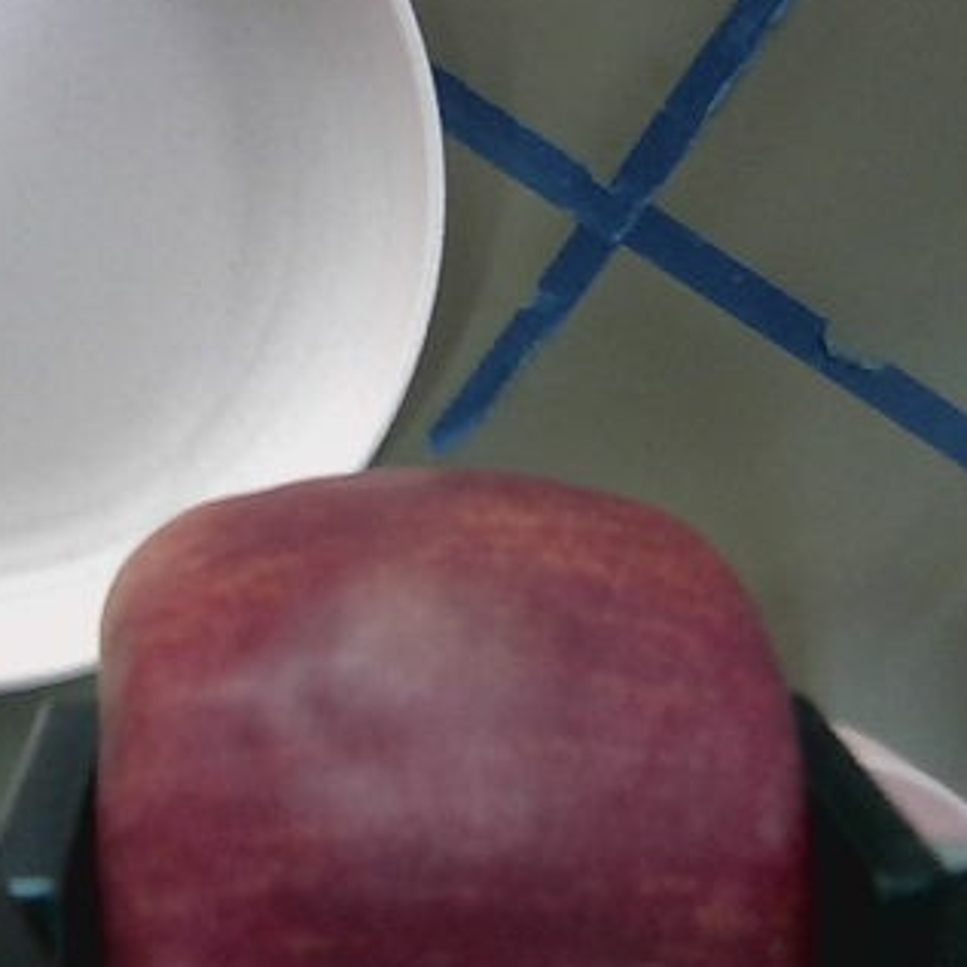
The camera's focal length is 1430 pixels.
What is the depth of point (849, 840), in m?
0.122
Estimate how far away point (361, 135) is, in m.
0.269
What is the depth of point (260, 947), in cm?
12.1
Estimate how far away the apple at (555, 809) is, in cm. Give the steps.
True size ≈ 6.5 cm
Endpoints: (99, 809), (803, 809)
Size in the image = 803 - 99 = 704 px
Depth = focal length · true size / size in the image = 1430 · 6.5 / 704 = 13.2 cm
